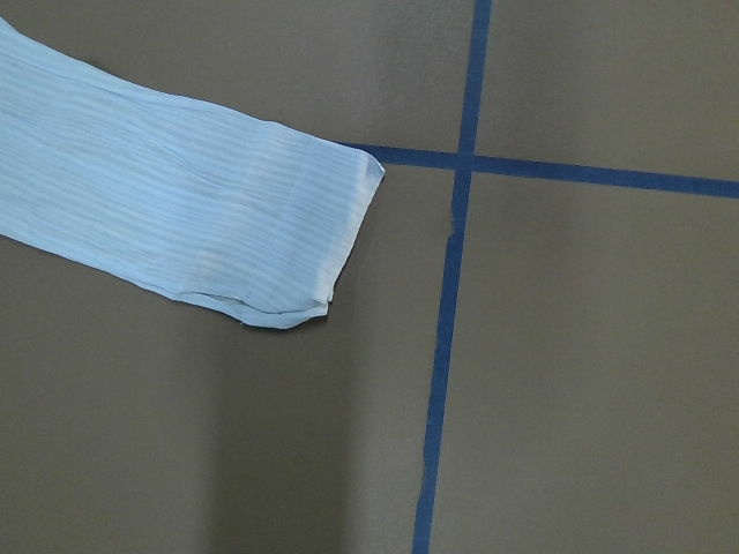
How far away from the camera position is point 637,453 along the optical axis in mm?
319

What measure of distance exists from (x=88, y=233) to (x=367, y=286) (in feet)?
0.584

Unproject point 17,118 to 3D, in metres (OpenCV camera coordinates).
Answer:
(-0.225, -0.100, 0.340)

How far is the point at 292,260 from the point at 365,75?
0.123 metres

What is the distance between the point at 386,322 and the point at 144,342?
0.505 feet

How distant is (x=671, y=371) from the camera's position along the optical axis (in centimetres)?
31.8

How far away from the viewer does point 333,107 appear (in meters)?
0.332

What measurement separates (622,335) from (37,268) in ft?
1.211

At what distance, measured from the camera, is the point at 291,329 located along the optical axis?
1.096 ft

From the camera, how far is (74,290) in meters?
0.343

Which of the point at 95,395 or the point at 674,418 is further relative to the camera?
the point at 95,395

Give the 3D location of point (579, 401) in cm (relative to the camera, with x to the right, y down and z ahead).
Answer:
(12.5, 7.6, 32.1)

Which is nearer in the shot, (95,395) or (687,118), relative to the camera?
(687,118)

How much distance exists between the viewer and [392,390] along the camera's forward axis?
0.328m

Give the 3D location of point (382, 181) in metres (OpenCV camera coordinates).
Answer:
(0.007, -0.058, 0.330)

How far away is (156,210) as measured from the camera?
334 mm

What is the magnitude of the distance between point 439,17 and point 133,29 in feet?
0.636

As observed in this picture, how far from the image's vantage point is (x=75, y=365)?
1.117ft

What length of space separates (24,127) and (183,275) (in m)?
0.142

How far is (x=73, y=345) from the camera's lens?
1.119 ft
